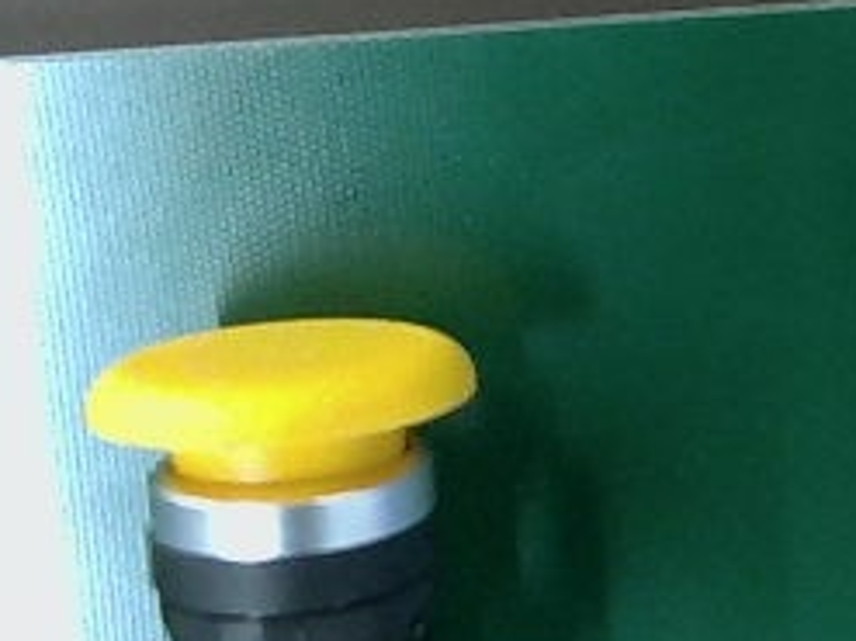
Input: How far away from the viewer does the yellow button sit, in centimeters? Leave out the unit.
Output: 16.5
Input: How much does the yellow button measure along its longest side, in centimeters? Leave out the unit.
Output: 3.9
